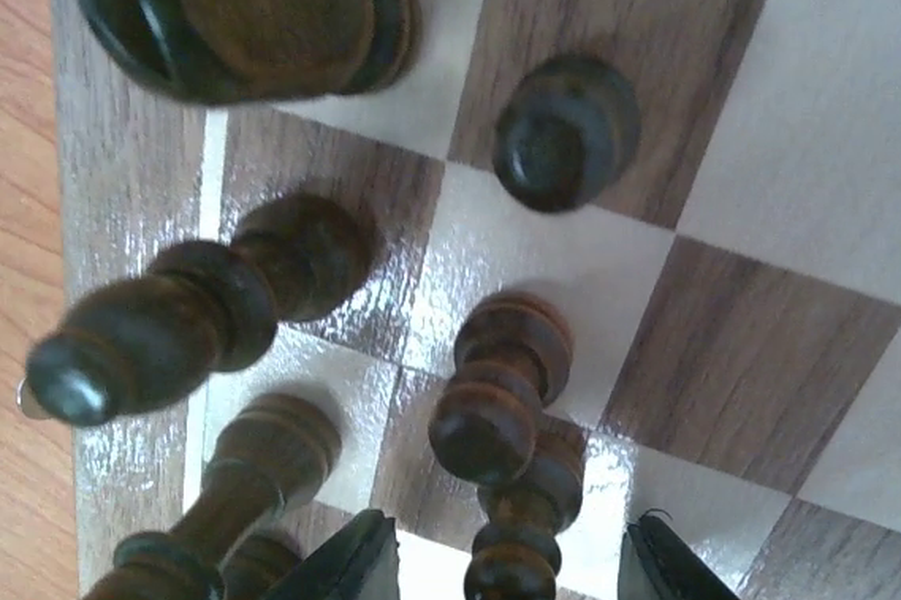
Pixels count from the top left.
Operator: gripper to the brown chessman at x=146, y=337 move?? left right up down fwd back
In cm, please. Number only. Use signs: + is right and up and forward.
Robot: (-3.1, 4.9, -2.6)
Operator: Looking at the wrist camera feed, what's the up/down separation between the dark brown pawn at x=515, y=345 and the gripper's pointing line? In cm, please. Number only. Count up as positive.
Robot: 3.8
